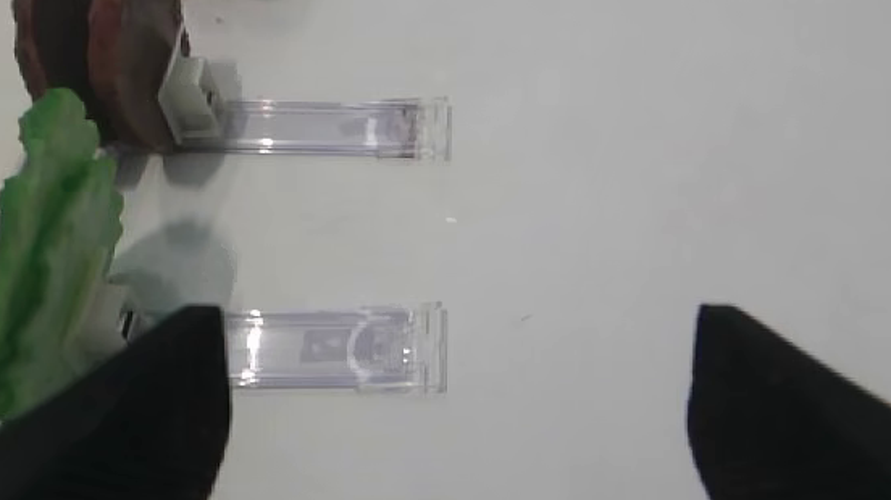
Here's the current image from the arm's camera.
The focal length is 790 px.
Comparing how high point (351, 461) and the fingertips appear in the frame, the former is lower.
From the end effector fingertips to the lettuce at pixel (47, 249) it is 18.9 cm.
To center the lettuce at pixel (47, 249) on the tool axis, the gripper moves 13.2 cm to the left and 4.3 cm down.
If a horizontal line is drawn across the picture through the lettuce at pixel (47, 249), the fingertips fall below it.
